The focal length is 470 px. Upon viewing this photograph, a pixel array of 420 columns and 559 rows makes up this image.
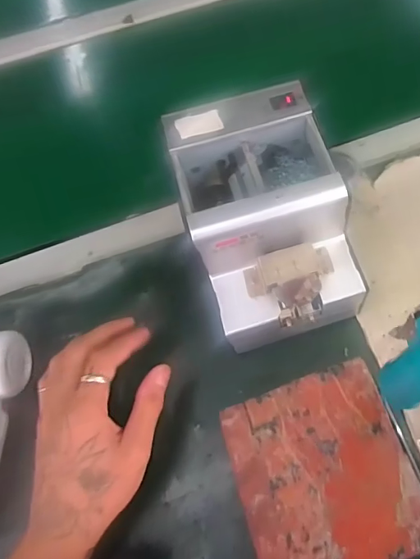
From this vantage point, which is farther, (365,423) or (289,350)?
(289,350)

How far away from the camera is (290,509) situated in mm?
368

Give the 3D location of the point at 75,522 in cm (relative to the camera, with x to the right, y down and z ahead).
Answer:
(-8.8, 16.7, 36.8)

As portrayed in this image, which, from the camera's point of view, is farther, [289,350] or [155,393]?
[289,350]

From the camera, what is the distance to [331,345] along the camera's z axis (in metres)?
0.438

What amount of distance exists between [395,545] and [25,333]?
0.377m

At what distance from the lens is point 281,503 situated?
37.1 cm

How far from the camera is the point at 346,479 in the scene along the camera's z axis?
36.6 cm

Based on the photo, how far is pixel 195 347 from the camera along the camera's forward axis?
47.3cm

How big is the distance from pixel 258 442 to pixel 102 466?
11.6 centimetres

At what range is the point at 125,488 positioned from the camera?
0.385m

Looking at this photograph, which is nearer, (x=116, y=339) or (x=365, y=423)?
(x=365, y=423)

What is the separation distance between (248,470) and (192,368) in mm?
117

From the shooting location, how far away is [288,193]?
34.4cm

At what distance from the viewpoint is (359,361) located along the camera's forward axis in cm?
39.1

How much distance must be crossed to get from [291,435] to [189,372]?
0.409ft

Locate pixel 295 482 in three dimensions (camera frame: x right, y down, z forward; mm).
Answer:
(70, 155, 374)

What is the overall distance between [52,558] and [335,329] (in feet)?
0.902

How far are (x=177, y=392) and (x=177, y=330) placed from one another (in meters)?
0.058

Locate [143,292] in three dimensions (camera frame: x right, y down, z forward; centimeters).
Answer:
(-6.1, 1.1, 49.6)

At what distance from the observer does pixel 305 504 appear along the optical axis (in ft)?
1.204
